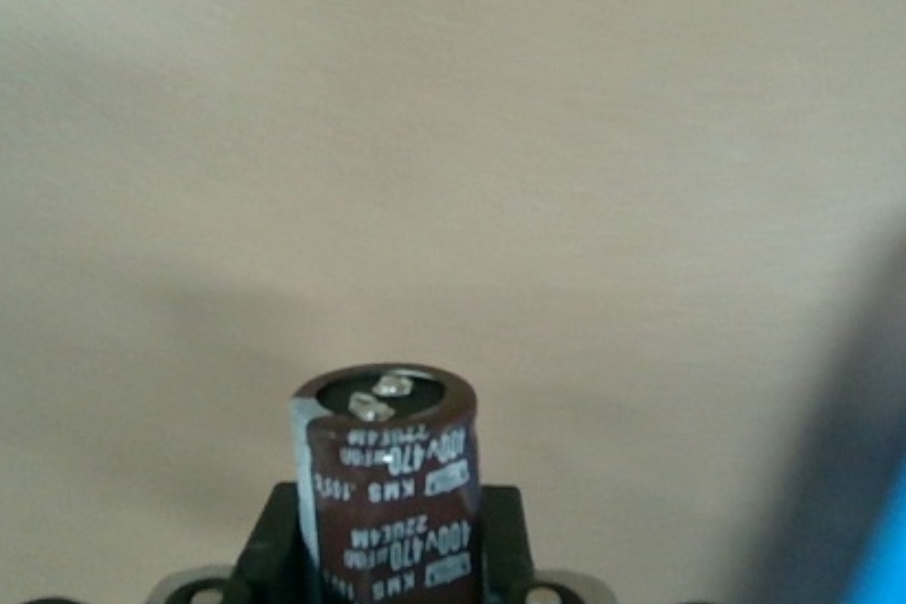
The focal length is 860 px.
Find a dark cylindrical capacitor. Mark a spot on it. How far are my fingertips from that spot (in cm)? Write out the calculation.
Where the fingertips would meet: pixel (394, 564), depth ≈ 16.4 cm
Dark cylindrical capacitor: pixel (384, 430), depth ≈ 12.3 cm
Ahead = object depth − fingertip depth = 12.3 − 16.4 = -4.1 cm
Right of the fingertips ≈ 0.1 cm
Down from the fingertips ≈ -3.5 cm
Straight-line distance = √(ahead² + right² + down²) = √((-4.1)² + 0.1² + (-3.5)²) = 5.4 cm
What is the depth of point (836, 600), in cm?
23.1
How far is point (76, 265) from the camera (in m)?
0.211
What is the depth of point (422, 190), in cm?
21.5
